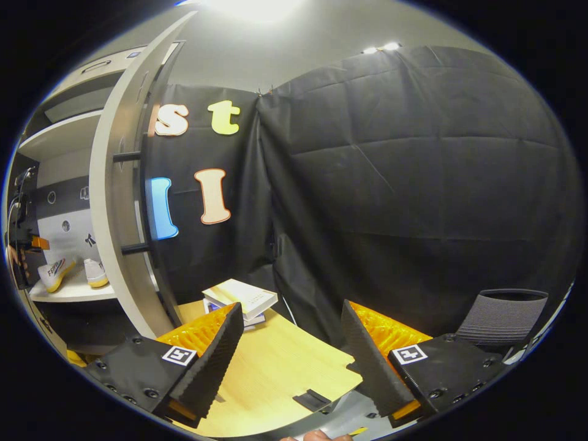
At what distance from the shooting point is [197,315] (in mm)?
659

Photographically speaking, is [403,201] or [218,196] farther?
[218,196]

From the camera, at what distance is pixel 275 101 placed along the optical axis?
902 mm

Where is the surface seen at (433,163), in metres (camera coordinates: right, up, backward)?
(0.423, 0.200, -0.459)

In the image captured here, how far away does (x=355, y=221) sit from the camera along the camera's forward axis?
690 millimetres

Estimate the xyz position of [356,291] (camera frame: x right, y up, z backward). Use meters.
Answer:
(0.265, -0.339, -0.749)

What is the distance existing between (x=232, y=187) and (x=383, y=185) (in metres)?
0.709

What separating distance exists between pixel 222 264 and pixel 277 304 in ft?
1.335

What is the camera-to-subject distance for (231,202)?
94.4 centimetres

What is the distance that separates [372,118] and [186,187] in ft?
2.682

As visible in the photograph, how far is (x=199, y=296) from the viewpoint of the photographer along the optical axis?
817 mm

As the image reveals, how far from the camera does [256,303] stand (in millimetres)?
620

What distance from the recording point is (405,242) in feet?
1.886

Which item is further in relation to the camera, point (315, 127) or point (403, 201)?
point (315, 127)

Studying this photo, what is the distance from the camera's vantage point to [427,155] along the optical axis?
0.465 meters

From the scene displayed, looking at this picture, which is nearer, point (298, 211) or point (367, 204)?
point (367, 204)

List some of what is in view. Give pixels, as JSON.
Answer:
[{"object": "light wooden table", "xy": [273, 373]}]

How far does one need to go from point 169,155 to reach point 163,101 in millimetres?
358
